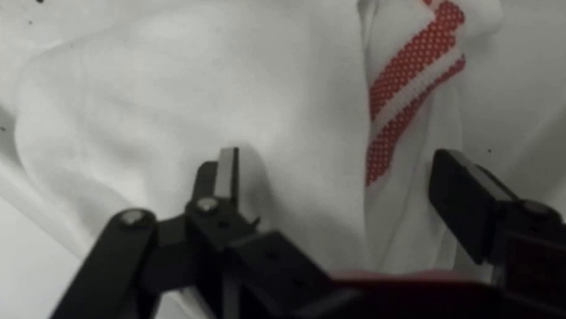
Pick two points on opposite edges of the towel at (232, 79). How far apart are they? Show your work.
True size ≈ 16.8 cm
Edges: (28, 64), (459, 97)
Size in the image = √((459 - 28)² + (97 - 64)²) = 432 px
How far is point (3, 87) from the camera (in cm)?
18.6
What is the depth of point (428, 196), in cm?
17.2
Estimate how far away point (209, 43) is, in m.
0.163
